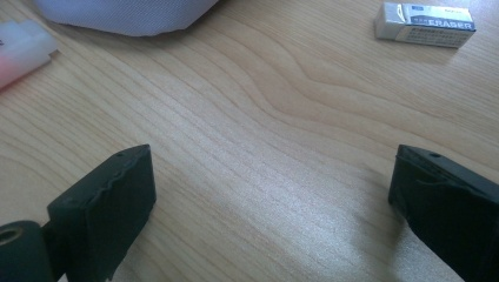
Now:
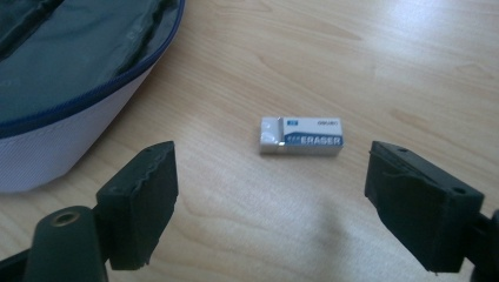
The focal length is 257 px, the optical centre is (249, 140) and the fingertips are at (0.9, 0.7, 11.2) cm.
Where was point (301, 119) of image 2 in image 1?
[426, 6]
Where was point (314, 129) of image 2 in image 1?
[442, 15]
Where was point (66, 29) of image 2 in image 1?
out of view
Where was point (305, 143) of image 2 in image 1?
[433, 25]
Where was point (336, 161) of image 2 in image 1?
[457, 53]
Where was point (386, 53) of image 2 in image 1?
out of view
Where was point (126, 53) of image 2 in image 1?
out of view
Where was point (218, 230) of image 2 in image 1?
[341, 96]
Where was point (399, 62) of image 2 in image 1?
out of view
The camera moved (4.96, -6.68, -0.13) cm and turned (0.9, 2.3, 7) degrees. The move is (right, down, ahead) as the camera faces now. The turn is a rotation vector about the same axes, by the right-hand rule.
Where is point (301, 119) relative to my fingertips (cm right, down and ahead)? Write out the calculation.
Same point in image 1: (426, 6)
Lens distortion: small
Without the rotation = (426, 6) rotated by (-0.9, -2.3, -7) degrees = (393, -5)
Disparity in y = -5 - 119 = -124 px
Pixels from centre = -5 - 140 = -145 px
Depth = (focal length * move down - pixels from centre * move ahead) / disparity = (257 * (-6.68) - (-145) * (-0.13)) / (-124) = (-1716.76 - 18.85) / (-124) = -1735.61 / (-124) = 14.0 cm
Right of the camera = (x - centre x) * depth / focal length = (301 - 249) * 14.0 / 257 = 2.8 cm
Down from the camera = (y - centre y) * depth / focal length = (119 - 140) * 14.0 / 257 = -1.1 cm
From the fingertips = (right, down, depth) - fingertips = (2.8, -1.1, 14.0) - (0.9, 0.7, 11.2) = (1.9, -1.8, 2.8) cm
Between the fingers? no
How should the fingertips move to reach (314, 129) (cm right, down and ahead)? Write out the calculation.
Same point in image 1: (442, 15)
Lens distortion: small
Without the rotation = (442, 15) rotated by (-0.9, -2.3, -7) degrees = (409, 2)
Disparity in y = 2 - 129 = -127 px
Pixels from centre = 2 - 140 = -138 px
Depth = (focal length * move down - pixels from centre * move ahead) / disparity = (257 * (-6.68) - (-138) * (-0.13)) / (-127) = (-1716.76 - 17.94) / (-127) = -1734.7 / (-127) = 13.7 cm
Right of the camera = (x - centre x) * depth / focal length = (314 - 249) * 13.7 / 257 = 3.5 cm
Down from the camera = (y - centre y) * depth / focal length = (129 - 140) * 13.7 / 257 = -0.6 cm
From the fingertips = (right, down, depth) - fingertips = (3.5, -0.6, 13.7) - (0.9, 0.7, 11.2) = (2.6, -1.3, 2.5) cm
Between the fingers? no
